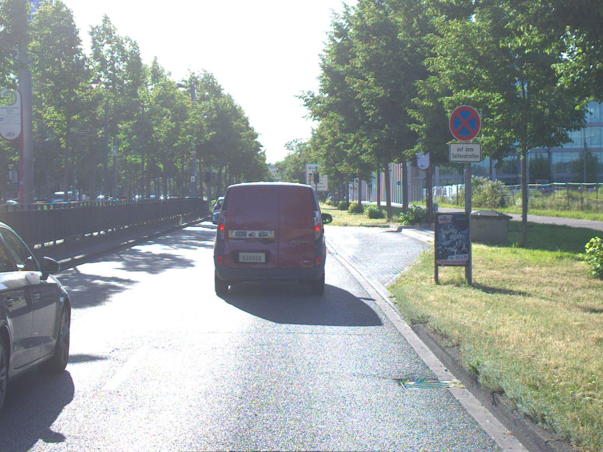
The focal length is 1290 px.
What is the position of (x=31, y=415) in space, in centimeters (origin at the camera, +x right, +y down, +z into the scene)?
(-191, 133, 913)

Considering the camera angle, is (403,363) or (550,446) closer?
(550,446)

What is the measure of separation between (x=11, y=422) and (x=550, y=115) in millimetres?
24975

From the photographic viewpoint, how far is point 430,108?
53.2 meters

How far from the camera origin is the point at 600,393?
30.0 feet

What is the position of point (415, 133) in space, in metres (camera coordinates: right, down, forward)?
(4.68, -3.81, 53.24)

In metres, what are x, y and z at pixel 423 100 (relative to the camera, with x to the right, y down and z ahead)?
(4.85, -5.00, 51.58)

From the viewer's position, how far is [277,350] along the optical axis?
13.2 m

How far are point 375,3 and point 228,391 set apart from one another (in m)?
54.1

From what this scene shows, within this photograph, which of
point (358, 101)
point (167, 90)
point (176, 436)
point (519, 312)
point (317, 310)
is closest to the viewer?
point (176, 436)

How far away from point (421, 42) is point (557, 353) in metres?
41.9

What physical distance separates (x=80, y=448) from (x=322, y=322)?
823 centimetres

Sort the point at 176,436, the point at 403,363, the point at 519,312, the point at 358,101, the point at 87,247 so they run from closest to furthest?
the point at 176,436, the point at 403,363, the point at 519,312, the point at 87,247, the point at 358,101

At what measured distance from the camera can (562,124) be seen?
3328cm

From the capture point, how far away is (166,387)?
422 inches

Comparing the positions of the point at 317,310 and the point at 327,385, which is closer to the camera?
the point at 327,385

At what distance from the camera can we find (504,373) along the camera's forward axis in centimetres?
1010

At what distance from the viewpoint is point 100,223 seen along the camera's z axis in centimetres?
3458

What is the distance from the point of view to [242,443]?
27.0 feet

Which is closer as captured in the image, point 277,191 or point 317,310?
point 317,310

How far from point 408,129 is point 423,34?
151 inches

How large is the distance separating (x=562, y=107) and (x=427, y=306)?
17.2 meters

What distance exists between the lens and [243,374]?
1142 cm
